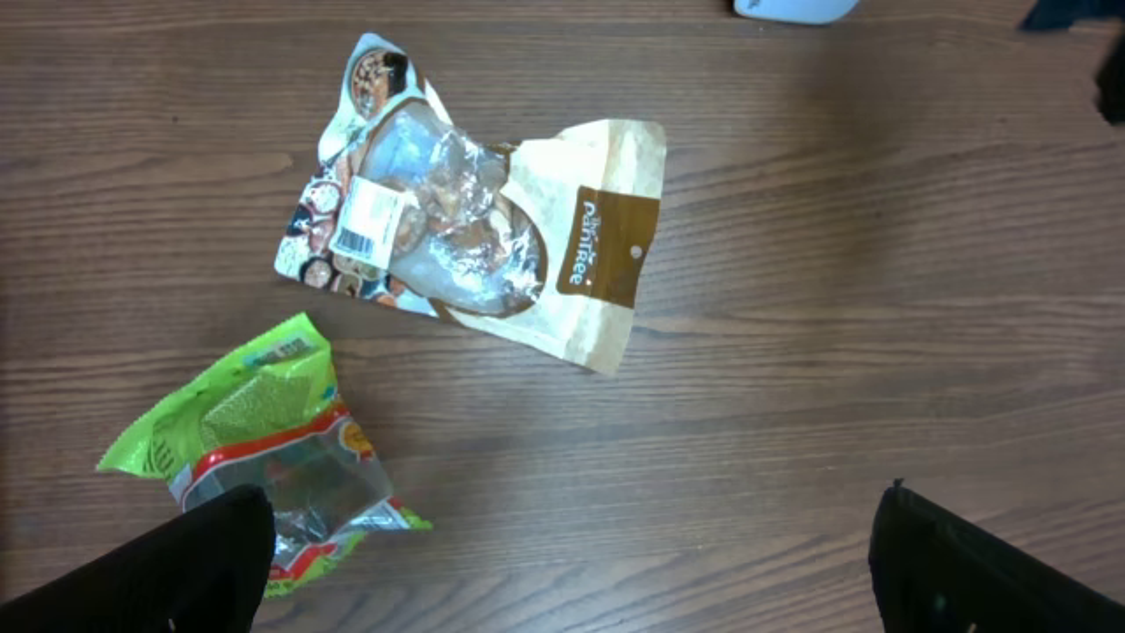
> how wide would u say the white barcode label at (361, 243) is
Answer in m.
~0.035 metres.
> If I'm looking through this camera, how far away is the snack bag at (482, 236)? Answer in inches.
~14.0 inches.
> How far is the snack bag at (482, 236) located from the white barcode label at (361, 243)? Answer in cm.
~7.3 centimetres.
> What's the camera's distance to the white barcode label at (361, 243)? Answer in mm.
~344 millimetres.
